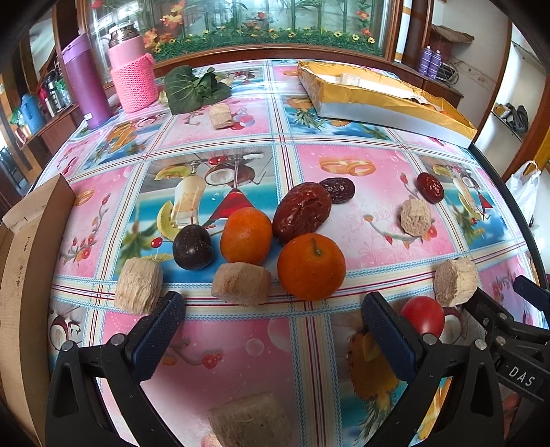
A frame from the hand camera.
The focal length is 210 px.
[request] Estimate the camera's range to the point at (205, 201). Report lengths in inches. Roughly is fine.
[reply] 6 inches
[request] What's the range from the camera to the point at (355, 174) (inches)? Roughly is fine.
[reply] 7 inches
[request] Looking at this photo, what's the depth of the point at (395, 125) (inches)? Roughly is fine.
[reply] 9 inches
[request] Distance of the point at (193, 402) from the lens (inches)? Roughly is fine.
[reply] 3 inches
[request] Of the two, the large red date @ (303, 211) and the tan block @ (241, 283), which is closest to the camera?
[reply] the tan block
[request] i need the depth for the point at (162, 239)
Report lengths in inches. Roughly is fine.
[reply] 5 inches
